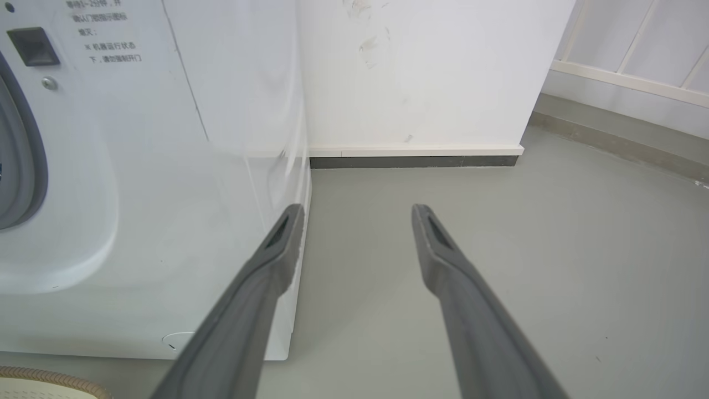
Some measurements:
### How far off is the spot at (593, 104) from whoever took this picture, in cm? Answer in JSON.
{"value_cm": 117.4}

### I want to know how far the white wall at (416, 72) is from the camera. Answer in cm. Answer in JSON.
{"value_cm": 73.1}

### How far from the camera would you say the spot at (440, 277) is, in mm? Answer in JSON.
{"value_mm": 84}

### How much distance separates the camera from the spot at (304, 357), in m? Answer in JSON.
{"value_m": 0.466}

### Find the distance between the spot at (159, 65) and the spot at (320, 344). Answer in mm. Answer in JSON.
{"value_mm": 478}

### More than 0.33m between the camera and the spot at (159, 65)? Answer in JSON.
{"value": false}

